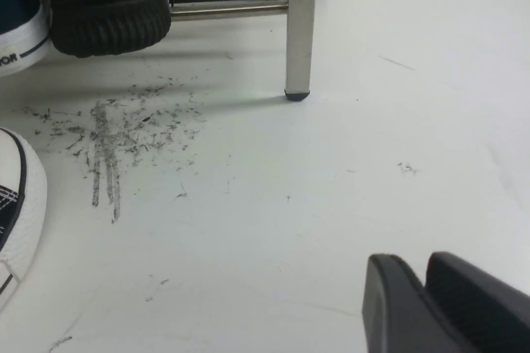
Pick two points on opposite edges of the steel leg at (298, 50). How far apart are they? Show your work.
True size: about 2.0 cm
Endpoints: (286, 49), (311, 51)
Size in the image = sqrt((311 - 286)^2 + (51 - 49)^2) = 25 px
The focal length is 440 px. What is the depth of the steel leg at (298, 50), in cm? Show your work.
Distance = focal length * true size / size in the image = 440 * 2.0 / 25 = 35.2 cm
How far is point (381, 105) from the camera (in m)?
0.38
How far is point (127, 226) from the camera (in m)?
0.29
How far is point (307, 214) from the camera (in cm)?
29.4
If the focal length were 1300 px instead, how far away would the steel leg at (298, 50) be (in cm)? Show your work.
Distance = focal length * true size / size in the image = 1300 * 2.0 / 25 = 104.0 cm
